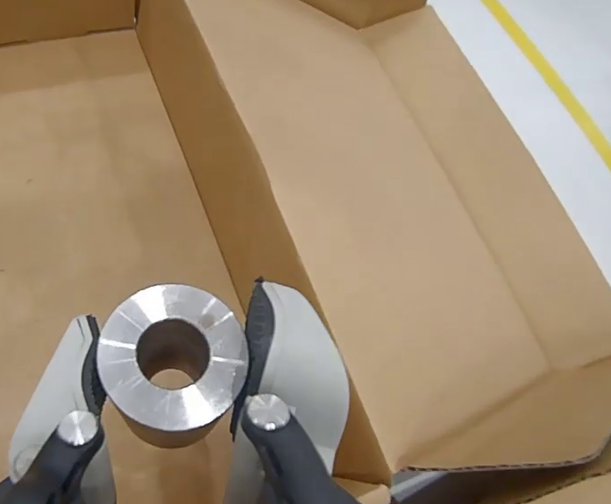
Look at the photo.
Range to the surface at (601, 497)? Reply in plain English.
The camera is separated from the surface at (601, 497) by 9.3 inches.
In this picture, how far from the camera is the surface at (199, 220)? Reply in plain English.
The range from the camera to the surface at (199, 220) is 9.8 inches.
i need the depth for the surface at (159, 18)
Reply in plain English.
The surface at (159, 18) appears at a camera distance of 10.2 inches.
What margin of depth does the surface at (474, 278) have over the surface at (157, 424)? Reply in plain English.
The depth of the surface at (474, 278) exceeds that of the surface at (157, 424) by 8.3 inches.
